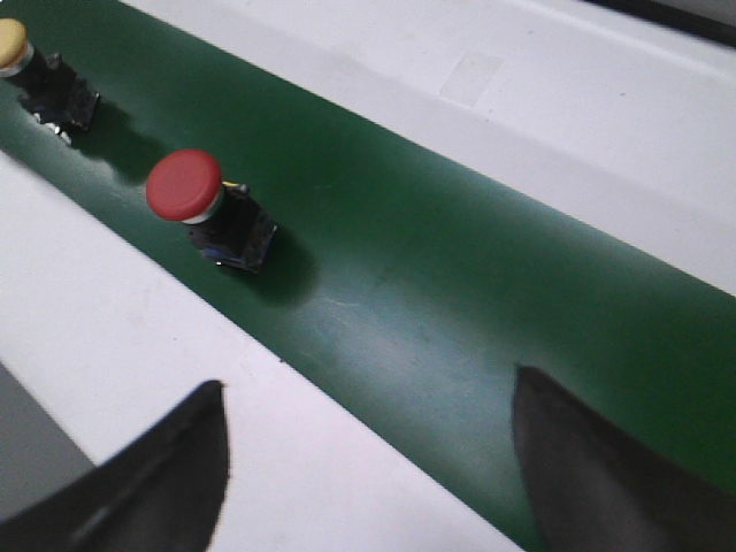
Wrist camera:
Question: What about the yellow button at <16, 29>, within 5.9 inches of the jaw tips? Write 1 for yes and 0 for no.
Answer: 0

Question: Along the line the hand is pointing, how far ahead of the fingertips does the green conveyor belt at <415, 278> lie in inches?
Answer: 7.2

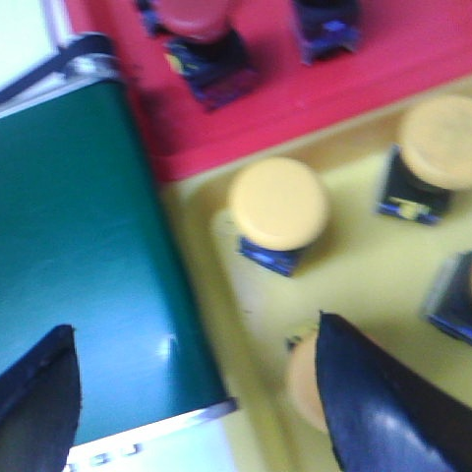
Question: What about the yellow tray at <368, 272>, within 3.2 inches of the jaw tips? Write 1 for yes and 0 for no.
Answer: 0

Question: Along the line the hand is pointing, how far ahead of the fingertips does the red tray at <421, 44> lie in inches?
Answer: 7.8

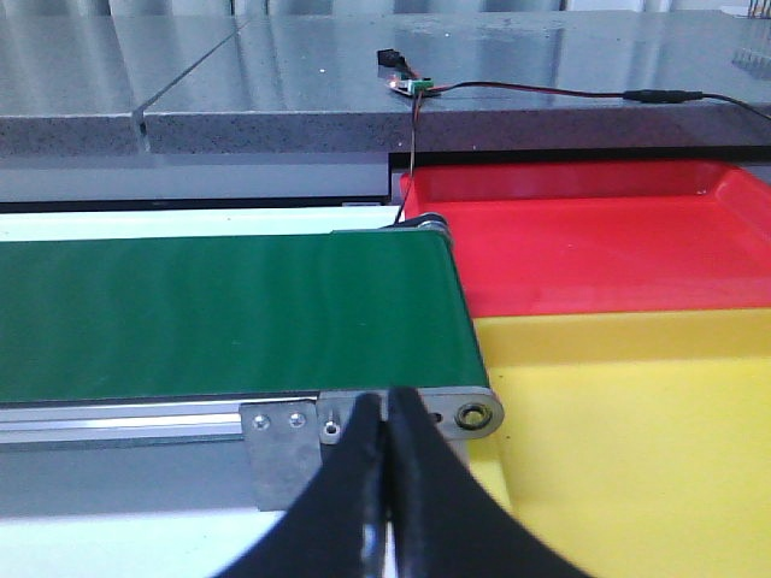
Question: What about the yellow tray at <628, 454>, within 19 inches of the jaw tips? Write 1 for yes and 0 for no.
Answer: 1

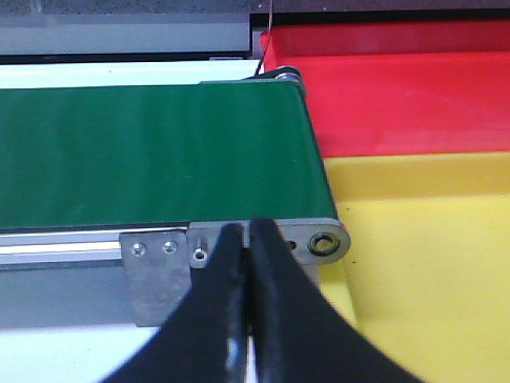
Question: What about the yellow tray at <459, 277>, within 15 inches of the jaw tips? Write 1 for yes and 0 for no.
Answer: 1

